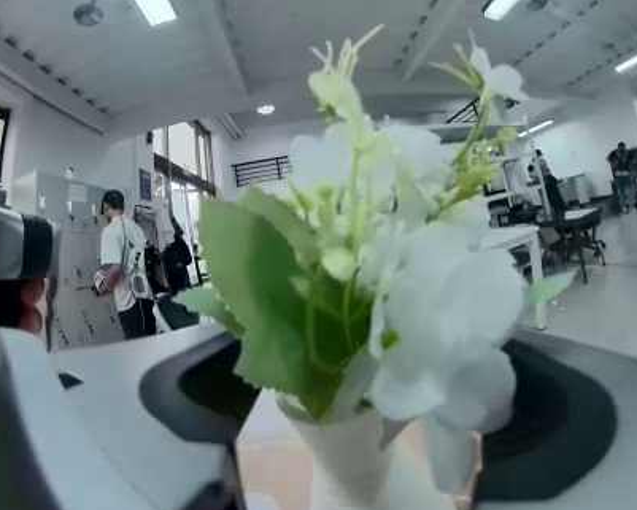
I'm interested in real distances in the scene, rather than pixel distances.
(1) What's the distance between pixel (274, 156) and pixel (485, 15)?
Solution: About 465.7 cm.
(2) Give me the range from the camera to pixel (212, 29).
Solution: Around 133.0 cm.
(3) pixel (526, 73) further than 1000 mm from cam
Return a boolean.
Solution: true
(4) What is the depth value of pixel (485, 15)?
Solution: I'd estimate 103.3 cm.
